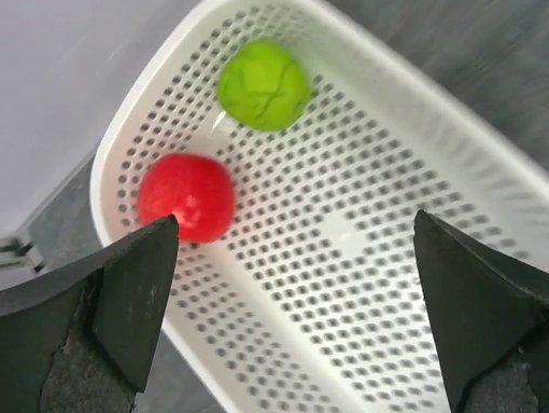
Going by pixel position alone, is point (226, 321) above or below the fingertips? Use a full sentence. Point (226, 321) appears below the fingertips in the picture.
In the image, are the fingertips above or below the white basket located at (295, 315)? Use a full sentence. The fingertips appear above the white basket located at (295, 315) in the image.
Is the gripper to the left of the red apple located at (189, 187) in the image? no
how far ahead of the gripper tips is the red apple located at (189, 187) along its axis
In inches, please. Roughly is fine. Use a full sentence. The gripper's remaining advance to be level with the red apple located at (189, 187) is 4 in.
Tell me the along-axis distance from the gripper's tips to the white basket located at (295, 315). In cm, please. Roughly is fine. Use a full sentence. In the pointing direction, the distance still to close between the jaws and the white basket located at (295, 315) is 5 cm.
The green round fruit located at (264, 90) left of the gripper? yes
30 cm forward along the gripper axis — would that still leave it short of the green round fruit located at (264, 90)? no
